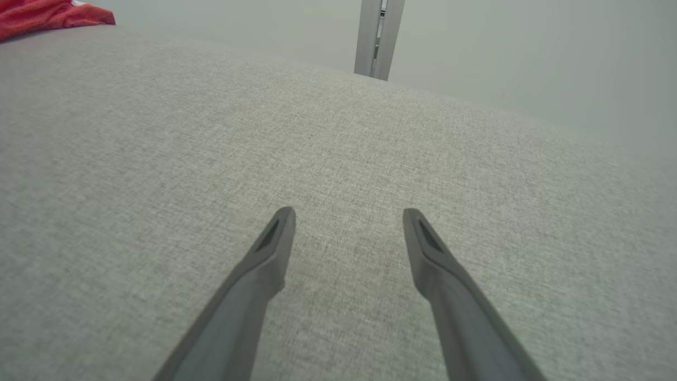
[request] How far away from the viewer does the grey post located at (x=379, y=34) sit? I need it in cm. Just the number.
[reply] 53.1
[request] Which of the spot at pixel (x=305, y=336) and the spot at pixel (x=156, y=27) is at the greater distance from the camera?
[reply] spot at pixel (x=156, y=27)
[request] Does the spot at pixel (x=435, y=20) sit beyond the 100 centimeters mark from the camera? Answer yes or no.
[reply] no
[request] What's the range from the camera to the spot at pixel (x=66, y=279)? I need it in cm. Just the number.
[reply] 9.6
